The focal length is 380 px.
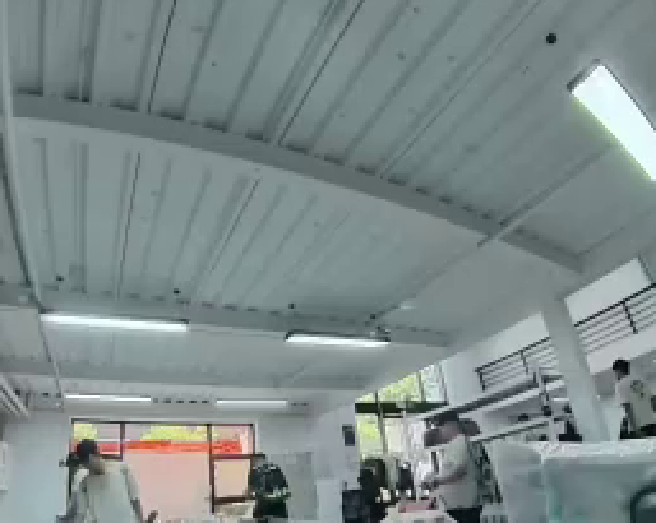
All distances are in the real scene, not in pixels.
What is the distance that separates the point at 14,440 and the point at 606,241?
767.2 centimetres

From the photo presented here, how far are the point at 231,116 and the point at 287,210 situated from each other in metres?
0.84

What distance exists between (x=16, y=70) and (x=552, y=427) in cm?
458.5

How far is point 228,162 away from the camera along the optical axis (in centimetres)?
195.2

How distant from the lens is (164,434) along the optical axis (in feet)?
16.13

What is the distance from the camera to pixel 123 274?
9.496ft

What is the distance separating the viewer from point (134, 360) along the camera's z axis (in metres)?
4.40

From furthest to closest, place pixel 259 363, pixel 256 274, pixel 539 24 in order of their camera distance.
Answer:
pixel 259 363, pixel 256 274, pixel 539 24

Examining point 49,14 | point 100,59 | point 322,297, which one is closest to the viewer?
point 49,14

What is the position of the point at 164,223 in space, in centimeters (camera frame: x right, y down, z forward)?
(-112.0, -29.4, 253.9)

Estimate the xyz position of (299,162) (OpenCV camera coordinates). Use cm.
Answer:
(-15.0, -56.5, 219.2)

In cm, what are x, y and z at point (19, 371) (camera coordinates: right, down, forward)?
(-384.6, 125.5, 372.2)

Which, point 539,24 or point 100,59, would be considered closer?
point 100,59

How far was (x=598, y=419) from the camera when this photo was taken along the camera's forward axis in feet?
11.03

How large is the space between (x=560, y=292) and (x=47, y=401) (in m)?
6.79

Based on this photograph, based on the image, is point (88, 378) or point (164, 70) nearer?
point (164, 70)

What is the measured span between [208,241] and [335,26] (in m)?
1.70

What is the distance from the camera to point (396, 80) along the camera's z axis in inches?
78.69

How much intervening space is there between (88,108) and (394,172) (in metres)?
1.81

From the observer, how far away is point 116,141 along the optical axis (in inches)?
66.22

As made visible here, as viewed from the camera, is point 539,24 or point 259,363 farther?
point 259,363

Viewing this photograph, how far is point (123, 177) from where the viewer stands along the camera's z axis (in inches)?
83.99

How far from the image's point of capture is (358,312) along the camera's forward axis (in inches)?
165.97
